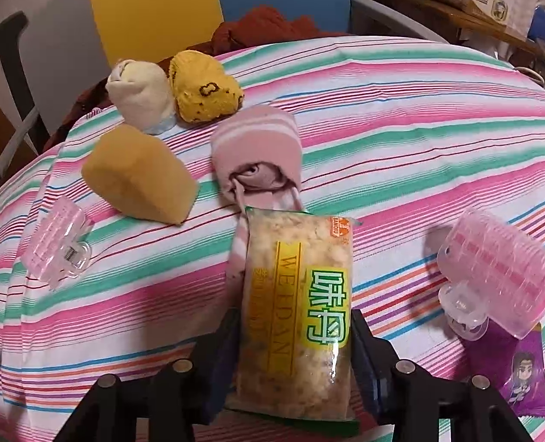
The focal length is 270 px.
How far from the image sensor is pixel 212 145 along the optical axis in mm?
152

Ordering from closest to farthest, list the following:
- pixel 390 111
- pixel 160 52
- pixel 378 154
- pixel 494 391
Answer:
pixel 494 391 → pixel 378 154 → pixel 390 111 → pixel 160 52

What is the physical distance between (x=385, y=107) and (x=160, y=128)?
200mm

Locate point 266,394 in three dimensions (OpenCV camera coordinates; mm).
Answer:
(-4, 69, 90)

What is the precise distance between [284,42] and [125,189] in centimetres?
26.0

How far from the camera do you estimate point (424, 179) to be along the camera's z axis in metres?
0.158

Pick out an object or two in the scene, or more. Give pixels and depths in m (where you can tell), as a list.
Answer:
- pink striped sock (257, 148): 0.139 m
- orange block (139, 178): 0.116 m
- yellow sock roll (204, 90): 0.183 m
- purple packet (522, 371)
- cream sock roll (139, 94): 0.184 m

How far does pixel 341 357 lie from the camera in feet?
0.307

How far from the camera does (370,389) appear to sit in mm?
68

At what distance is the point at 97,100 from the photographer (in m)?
0.447

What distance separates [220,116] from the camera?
0.709 ft

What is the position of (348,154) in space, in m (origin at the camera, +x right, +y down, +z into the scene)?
(0.052, -0.047, 0.176)

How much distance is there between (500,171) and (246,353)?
8.95 inches

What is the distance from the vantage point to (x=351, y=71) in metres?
0.232

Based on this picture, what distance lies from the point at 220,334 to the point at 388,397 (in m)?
0.064

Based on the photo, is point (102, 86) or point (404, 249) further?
point (102, 86)

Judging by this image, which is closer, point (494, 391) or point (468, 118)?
point (494, 391)

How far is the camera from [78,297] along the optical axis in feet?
0.464
